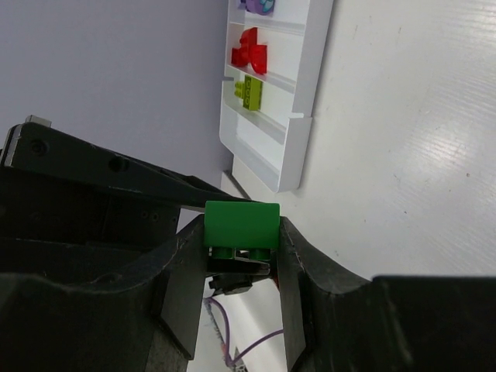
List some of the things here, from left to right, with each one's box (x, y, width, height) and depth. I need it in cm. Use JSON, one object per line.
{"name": "lime green toy block", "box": [204, 201, 76, 49], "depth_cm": 12.5}
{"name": "white plastic tray", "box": [220, 0, 112, 192], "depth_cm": 57.6}
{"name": "red plastic toy", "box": [231, 27, 36, 47], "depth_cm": 56.7}

